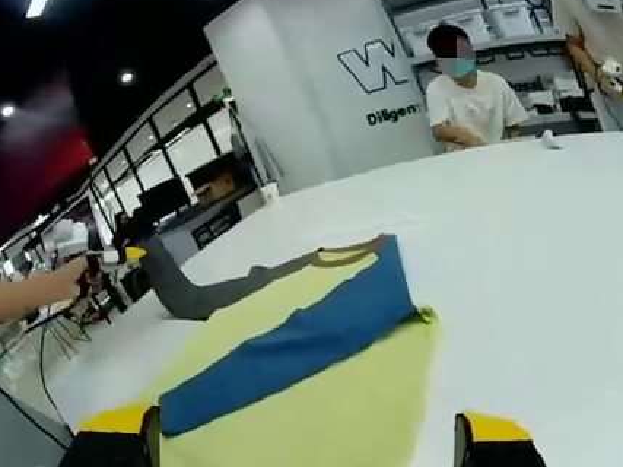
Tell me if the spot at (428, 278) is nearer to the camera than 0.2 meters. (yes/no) no
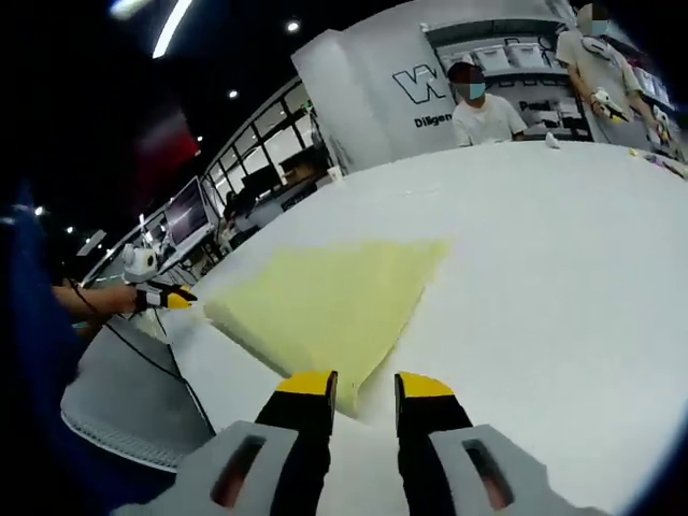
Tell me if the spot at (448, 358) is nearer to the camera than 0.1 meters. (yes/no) no
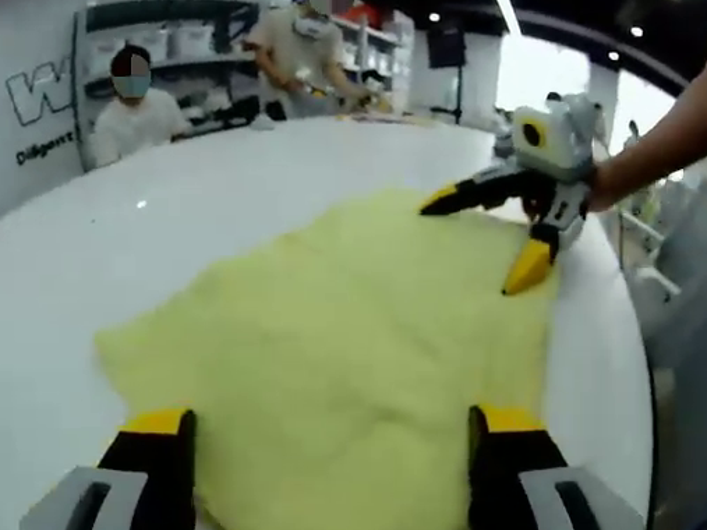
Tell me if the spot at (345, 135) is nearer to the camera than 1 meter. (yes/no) yes
